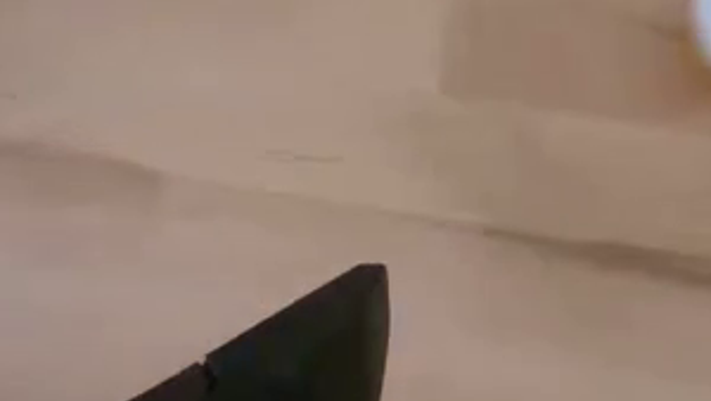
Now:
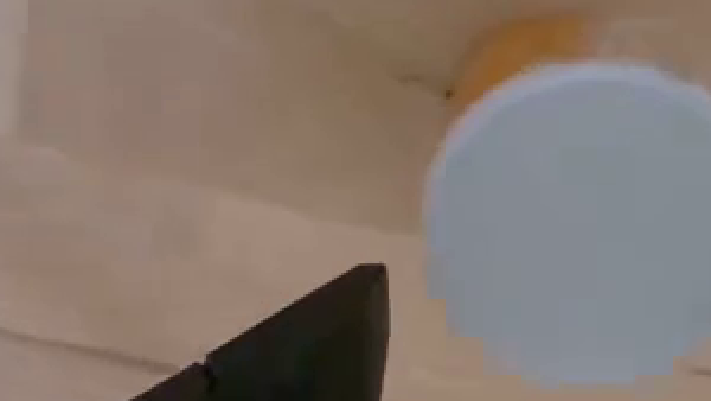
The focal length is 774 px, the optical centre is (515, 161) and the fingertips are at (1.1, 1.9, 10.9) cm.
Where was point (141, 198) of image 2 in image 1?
[513, 121]
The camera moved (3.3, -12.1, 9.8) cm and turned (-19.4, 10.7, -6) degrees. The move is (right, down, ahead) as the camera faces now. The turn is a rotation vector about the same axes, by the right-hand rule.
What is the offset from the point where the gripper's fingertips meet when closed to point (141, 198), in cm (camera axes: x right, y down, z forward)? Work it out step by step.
Same point in image 1: (513, 121)
Lens distortion: small
Corrected for the turn = (513, 121) rotated by (19.4, -10.7, 6) degrees = (379, -169)
Parallax in y = -169 - 198 = -367 px
Pixels from centre = -169 - 161 = -330 px
Depth = (focal length * move down - pixels from centre * move ahead) / parallax = (774 * (-12.1) - (-330) * 9.8) / (-367) = (-9365.4 - (-3234)) / (-367) = -6131.4 / (-367) = 16.7 cm
Right of the camera = (x - centre x) * depth / focal length = (141 - 515) * 16.7 / 774 = -8.1 cm
Down from the camera = (y - centre y) * depth / focal length = (198 - 161) * 16.7 / 774 = 0.8 cm
From the fingertips = (right, down, depth) - fingertips = (-8.1, 0.8, 16.7) - (1.1, 1.9, 10.9) = (-9.2, -1.1, 5.8) cm
Between the fingers? no
